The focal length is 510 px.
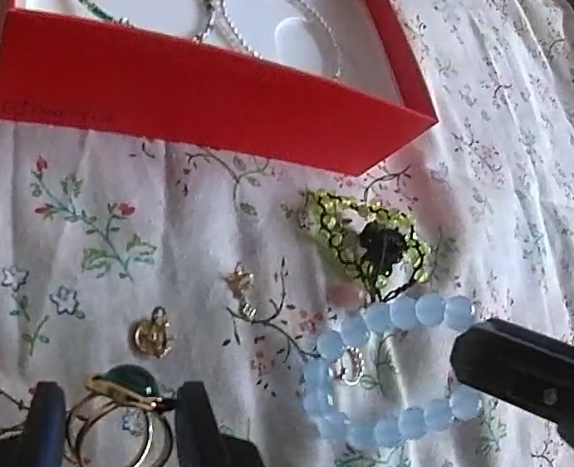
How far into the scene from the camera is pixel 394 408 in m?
0.216

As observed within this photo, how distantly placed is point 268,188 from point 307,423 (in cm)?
9.8

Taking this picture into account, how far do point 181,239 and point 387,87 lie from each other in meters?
0.125

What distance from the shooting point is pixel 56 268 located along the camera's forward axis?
6.00 inches

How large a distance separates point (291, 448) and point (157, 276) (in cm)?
8.3

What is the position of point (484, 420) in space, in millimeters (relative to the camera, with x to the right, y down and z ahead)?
(110, 91, 244)

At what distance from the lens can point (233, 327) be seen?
186mm

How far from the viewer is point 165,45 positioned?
0.486 ft

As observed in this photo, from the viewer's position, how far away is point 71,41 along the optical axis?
136mm

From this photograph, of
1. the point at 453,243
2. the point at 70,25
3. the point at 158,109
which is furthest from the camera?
the point at 453,243

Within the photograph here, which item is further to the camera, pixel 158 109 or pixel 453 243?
pixel 453 243

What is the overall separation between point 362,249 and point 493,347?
3.54 inches

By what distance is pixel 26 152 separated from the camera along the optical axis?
0.532ft

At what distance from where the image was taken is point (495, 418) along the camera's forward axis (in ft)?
0.816

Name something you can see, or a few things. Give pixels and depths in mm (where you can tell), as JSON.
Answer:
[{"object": "green stone", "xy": [126, 421]}, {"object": "green bead bracelet", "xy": [367, 238]}, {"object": "red box", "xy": [205, 104], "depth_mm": 182}]

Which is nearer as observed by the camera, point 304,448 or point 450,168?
point 304,448

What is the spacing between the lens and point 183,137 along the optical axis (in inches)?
7.85

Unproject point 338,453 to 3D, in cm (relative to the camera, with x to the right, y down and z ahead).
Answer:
(2.5, 8.5, 19.1)
